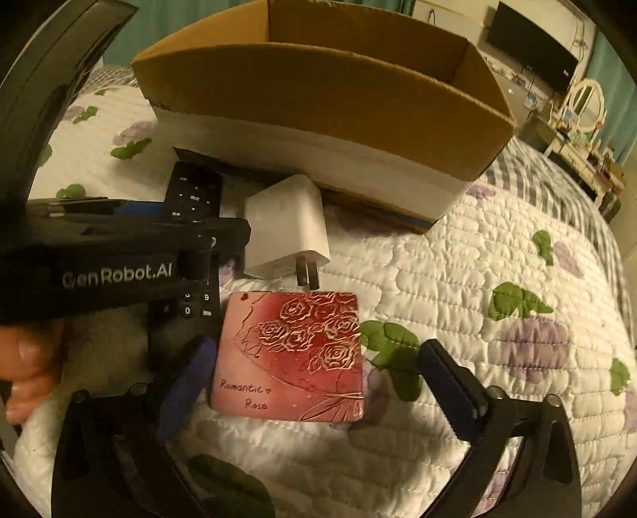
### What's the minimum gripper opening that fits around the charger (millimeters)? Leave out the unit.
40

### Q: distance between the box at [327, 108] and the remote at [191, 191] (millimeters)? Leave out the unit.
104

